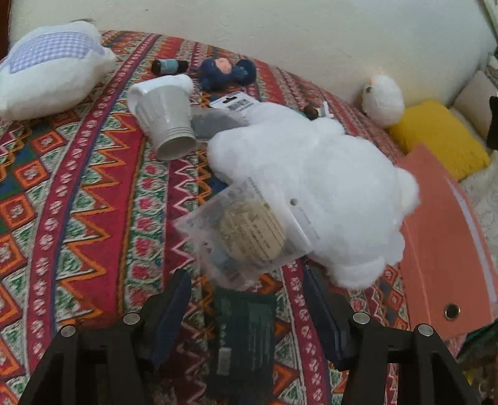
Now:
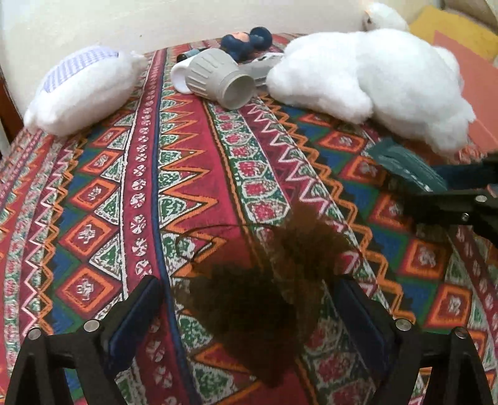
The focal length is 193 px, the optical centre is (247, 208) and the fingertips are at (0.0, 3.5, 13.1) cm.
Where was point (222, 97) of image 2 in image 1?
[156, 148]
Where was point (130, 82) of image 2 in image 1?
[83, 90]
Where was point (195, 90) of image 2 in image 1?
[142, 124]
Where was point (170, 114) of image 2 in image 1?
[107, 140]
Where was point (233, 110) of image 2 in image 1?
[164, 162]
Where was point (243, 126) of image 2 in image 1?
[161, 190]
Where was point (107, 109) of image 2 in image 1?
[55, 110]
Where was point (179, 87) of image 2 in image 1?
[130, 107]
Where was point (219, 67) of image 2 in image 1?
[168, 115]
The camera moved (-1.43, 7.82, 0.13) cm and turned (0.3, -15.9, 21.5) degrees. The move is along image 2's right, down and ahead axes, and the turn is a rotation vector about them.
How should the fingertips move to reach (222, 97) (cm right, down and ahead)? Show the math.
Match in image 1: (156, 148)
Lens distortion: too large to triangulate
Depth by eye: about 16.6 cm
Right of the camera: about -2.5 cm
Down from the camera: about -10.9 cm
From the fingertips = (right, down, depth) - fingertips = (-2.5, -10.9, 16.6) - (0.0, 3.5, 13.1) = (-2.5, -14.4, 3.5) cm
Between the fingers? no
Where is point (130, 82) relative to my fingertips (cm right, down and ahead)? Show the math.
Match in image 1: (83, 90)
Lens distortion: too large to triangulate
Depth by eye: about 16.2 cm
Right of the camera: about -14.2 cm
Down from the camera: about -15.2 cm
From the fingertips = (right, down, depth) - fingertips = (-14.2, -15.2, 16.2) - (0.0, 3.5, 13.1) = (-14.2, -18.7, 3.1) cm
Between the fingers? no
